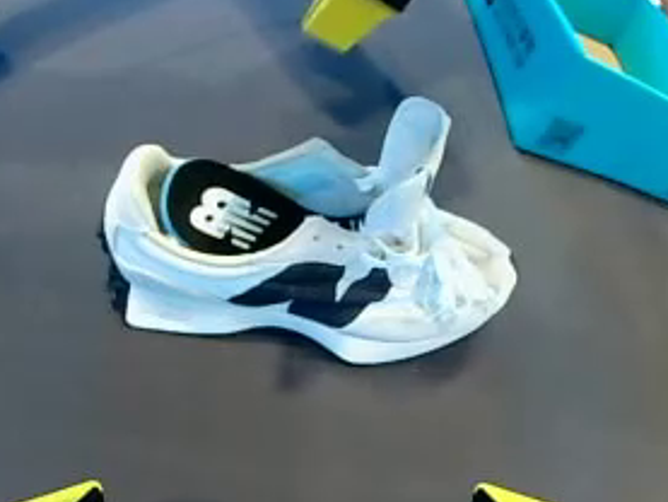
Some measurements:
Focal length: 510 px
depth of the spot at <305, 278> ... 29 cm
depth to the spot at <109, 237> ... 28 cm
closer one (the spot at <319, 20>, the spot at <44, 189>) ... The spot at <319, 20>
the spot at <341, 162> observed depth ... 31 cm
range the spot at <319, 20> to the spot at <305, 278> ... 15 cm
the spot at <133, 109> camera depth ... 43 cm
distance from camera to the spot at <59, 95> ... 42 cm
